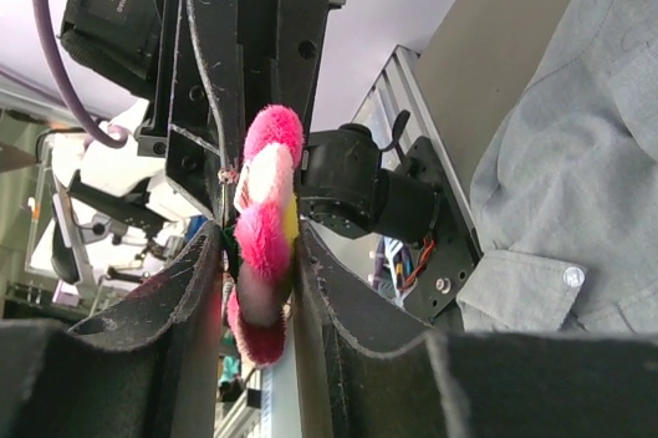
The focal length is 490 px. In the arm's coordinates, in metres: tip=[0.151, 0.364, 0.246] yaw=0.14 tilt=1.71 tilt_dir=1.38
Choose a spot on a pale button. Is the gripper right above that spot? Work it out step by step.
Pale button: at (572, 276)
Going straight down, the gripper lands at: (260, 228)
Offset right in the picture ≈ -0.029 m, ignoring height (the point only appears right of the landing spot because of the viewpoint)
Offset up in the picture ≈ 0.095 m, ignoring height (the point only appears below the landing spot because of the viewpoint)
Picture right, in the arm's axes = (cos(yaw), sin(yaw)) = (cos(0.14), sin(0.14)) = (0.990, 0.140)
Picture up, in the arm's axes = (-sin(yaw), cos(yaw)) = (-0.140, 0.990)
Move = offset right × picture right + offset up × picture up = -0.029 × (0.990, 0.140) + 0.095 × (-0.140, 0.990) = (-0.042, 0.090) m
Goal = tip + move = (0.151, 0.364) + (-0.042, 0.090) = (0.109, 0.454) m
Length of the move = √((-0.042)² + 0.090²) = 0.099 m
Lined up (within 0.02 m)? 0.099 ≥ 0.02, so no
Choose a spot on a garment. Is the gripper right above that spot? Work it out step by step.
Garment: at (572, 182)
Going straight down, the gripper lands at: (260, 228)
Offset right in the picture ≈ 0.012 m
Offset up in the picture ≈ 0.138 m
Picture right, in the arm's axes = (cos(yaw), sin(yaw)) = (cos(0.14), sin(0.14)) = (0.990, 0.140)
Picture up, in the arm's axes = (-sin(yaw), cos(yaw)) = (-0.140, 0.990)
Move = offset right × picture right + offset up × picture up = 0.012 × (0.990, 0.140) + 0.138 × (-0.140, 0.990) = (-0.007, 0.138) m
Goal = tip + move = (0.151, 0.364) + (-0.007, 0.138) = (0.144, 0.502) m
Length of the move = √((-0.007)² + 0.138²) = 0.138 m
Lined up (within 0.02 m)? 0.138 ≥ 0.02, so no
